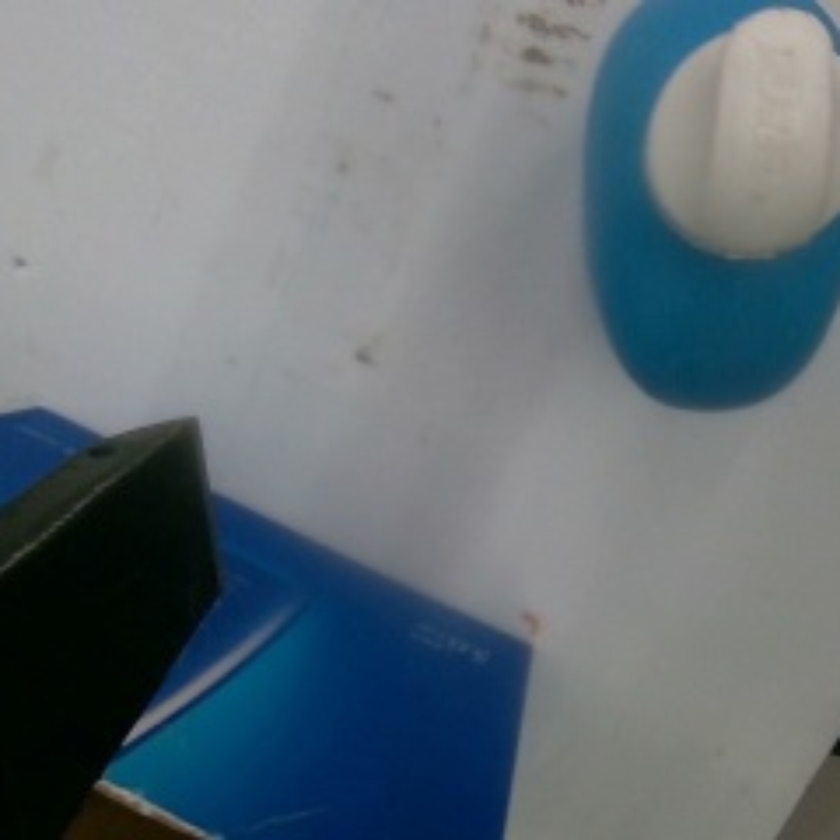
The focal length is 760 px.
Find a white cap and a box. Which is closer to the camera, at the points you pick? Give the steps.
White cap: pixel (754, 145), depth: about 10.7 cm
Box: pixel (327, 726), depth: about 23.2 cm
Compare the depths: 10.7 < 23.2
Closer: white cap
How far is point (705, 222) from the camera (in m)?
0.116
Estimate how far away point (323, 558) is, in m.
0.326
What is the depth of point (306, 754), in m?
0.218
